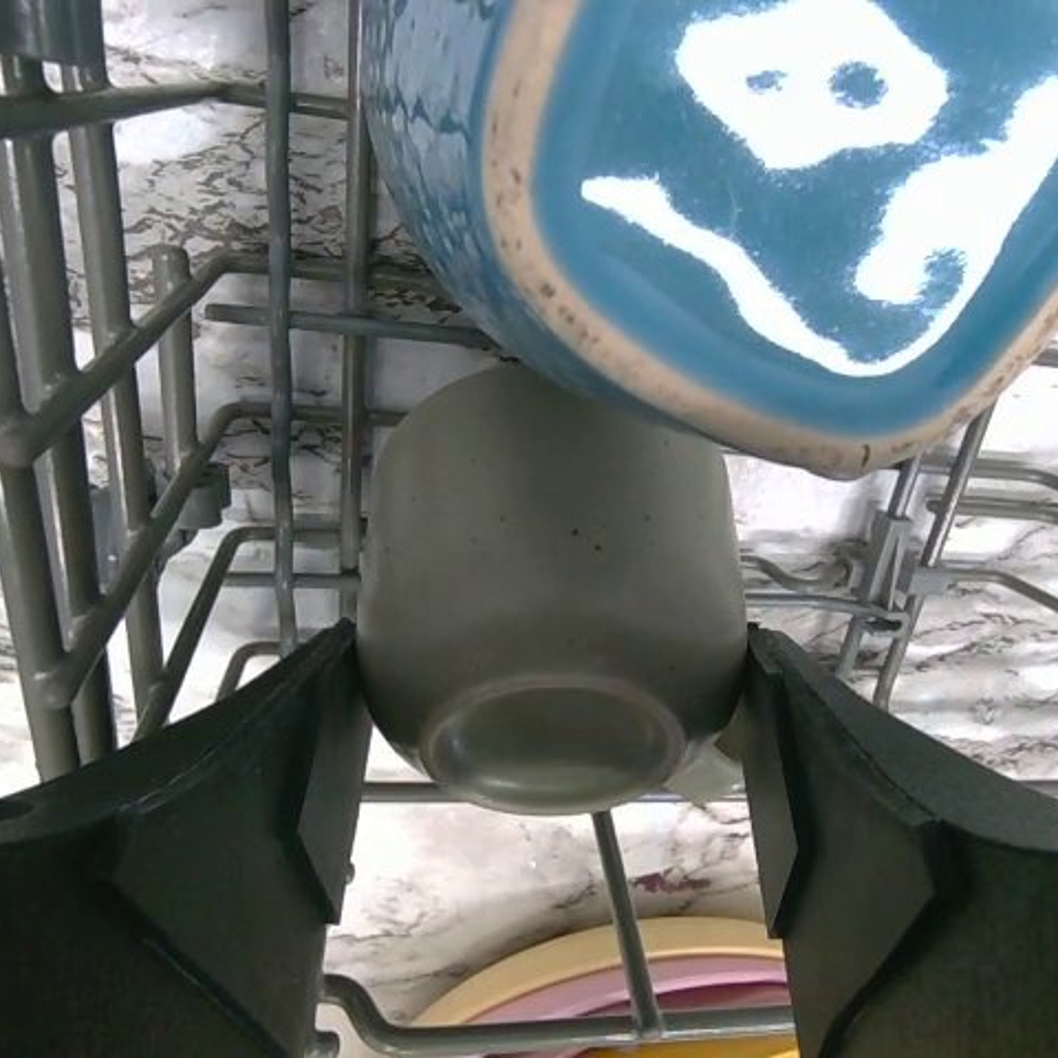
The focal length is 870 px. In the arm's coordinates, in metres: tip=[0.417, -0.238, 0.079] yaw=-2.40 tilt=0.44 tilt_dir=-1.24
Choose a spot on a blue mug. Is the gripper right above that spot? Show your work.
Blue mug: pixel (810, 199)
Where the gripper would land: (556, 649)
Offset right in the image: about 0.011 m
Offset up in the image: about 0.078 m
Image right, in the arm's axes = (cos(yaw), sin(yaw)) = (cos(-2.40), sin(-2.40)) = (-0.737, -0.675)
Image up, in the arm's axes = (-sin(yaw), cos(yaw)) = (0.675, -0.737)
Move = offset right * image right + offset up * image up = 0.011 * (-0.737, -0.675) + 0.078 * (0.675, -0.737) = (0.045, -0.065) m
Goal = tip + move = (0.417, -0.238) + (0.045, -0.065) = (0.462, -0.303) m
Distance to move = sqrt(0.045^2 + (-0.065)^2) = 0.079 m
Lined up (within 0.02 m)? 0.079 >= 0.02, so no
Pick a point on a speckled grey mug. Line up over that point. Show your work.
Speckled grey mug: pixel (545, 598)
Where the gripper would land: (556, 649)
Offset right in the image: about -0.005 m
Offset up in the image: about 0.025 m
Image right, in the arm's axes = (cos(yaw), sin(yaw)) = (cos(-2.40), sin(-2.40)) = (-0.737, -0.675)
Image up, in the arm's axes = (-sin(yaw), cos(yaw)) = (0.675, -0.737)
Move = offset right * image right + offset up * image up = -0.005 * (-0.737, -0.675) + 0.025 * (0.675, -0.737) = (0.021, -0.015) m
Goal = tip + move = (0.417, -0.238) + (0.021, -0.015) = (0.438, -0.253) m
Distance to move = sqrt(0.021^2 + (-0.015)^2) = 0.026 m
Lined up to begin with (within 0.02 m)? 0.026 >= 0.02, so no
